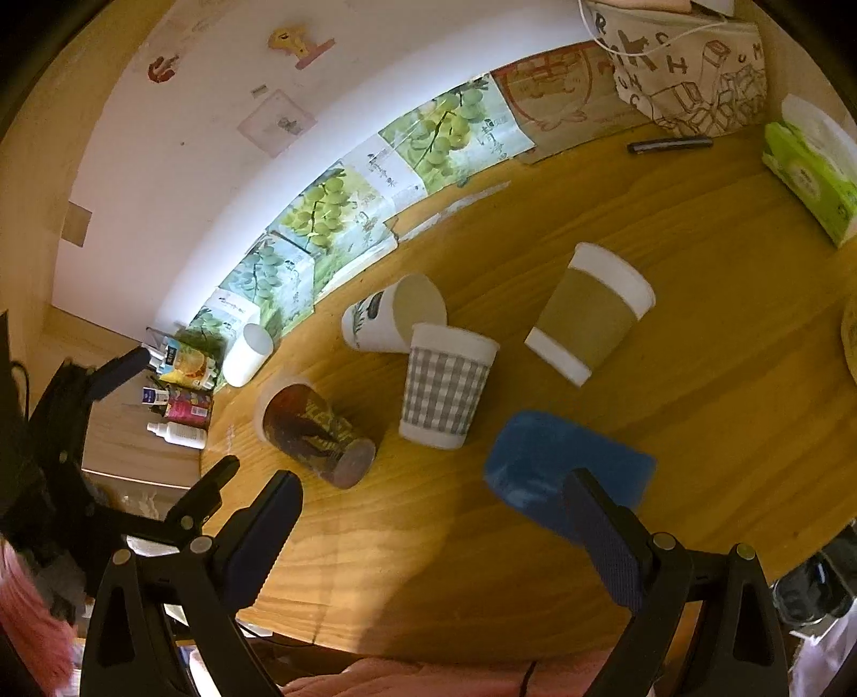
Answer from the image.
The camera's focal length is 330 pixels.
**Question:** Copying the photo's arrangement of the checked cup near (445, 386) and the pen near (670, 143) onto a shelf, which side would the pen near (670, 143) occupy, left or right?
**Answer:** Right.

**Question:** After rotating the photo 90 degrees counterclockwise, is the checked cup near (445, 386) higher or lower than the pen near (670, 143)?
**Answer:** Lower.

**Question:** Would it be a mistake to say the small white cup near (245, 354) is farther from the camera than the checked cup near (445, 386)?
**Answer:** No.

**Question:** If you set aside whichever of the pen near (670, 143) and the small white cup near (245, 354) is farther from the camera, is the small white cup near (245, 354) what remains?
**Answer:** No.

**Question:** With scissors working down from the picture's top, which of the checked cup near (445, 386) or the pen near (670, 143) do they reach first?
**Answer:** The pen.

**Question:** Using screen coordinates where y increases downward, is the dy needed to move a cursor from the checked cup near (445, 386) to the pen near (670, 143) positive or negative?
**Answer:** Negative.

